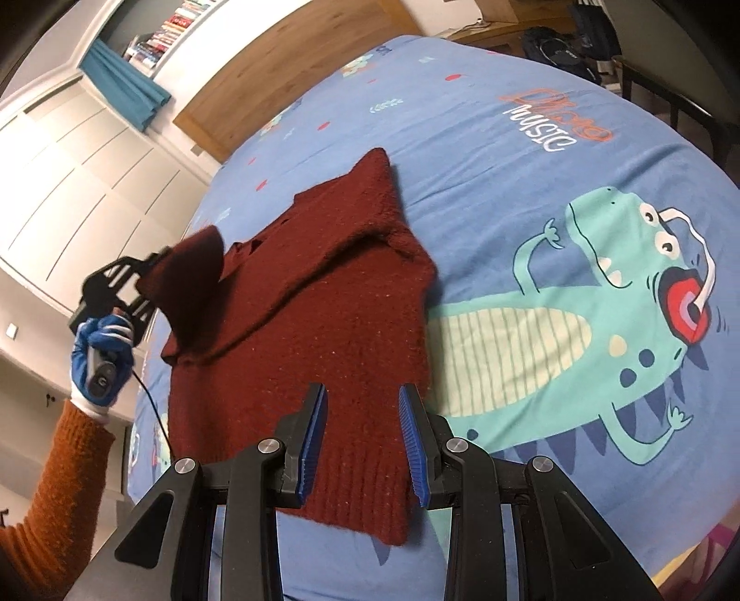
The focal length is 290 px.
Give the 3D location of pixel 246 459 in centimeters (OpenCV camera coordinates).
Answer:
(-3.4, 4.1, 6.9)

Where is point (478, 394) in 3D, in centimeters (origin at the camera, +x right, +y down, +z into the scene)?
(7.8, 5.3, 18.1)

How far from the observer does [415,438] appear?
0.275 ft

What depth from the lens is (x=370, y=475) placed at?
0.613ft

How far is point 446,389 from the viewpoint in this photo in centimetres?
19.6

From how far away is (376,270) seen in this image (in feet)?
0.873

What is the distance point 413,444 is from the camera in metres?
0.085

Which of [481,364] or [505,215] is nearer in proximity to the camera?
[481,364]

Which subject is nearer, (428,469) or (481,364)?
(428,469)

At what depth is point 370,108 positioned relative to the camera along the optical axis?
0.552 m

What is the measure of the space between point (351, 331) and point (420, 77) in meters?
0.706

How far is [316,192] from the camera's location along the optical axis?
40.0cm

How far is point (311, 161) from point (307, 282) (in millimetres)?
388

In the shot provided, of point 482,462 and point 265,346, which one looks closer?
point 482,462

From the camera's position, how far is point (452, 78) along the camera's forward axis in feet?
1.443

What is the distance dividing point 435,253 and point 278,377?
196 mm

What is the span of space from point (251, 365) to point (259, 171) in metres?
0.710
